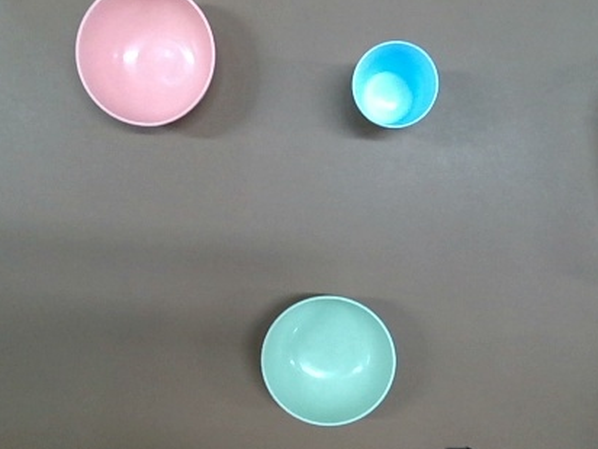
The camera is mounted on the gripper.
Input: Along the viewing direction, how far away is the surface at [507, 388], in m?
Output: approximately 0.595 meters
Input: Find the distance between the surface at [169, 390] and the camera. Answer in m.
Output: approximately 0.622 meters
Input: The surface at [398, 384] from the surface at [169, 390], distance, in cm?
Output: approximately 25.5 centimeters
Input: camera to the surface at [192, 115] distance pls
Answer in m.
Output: approximately 0.600 meters
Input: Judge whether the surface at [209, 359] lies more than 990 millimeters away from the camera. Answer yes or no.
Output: no
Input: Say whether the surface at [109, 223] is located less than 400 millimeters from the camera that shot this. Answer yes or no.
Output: no
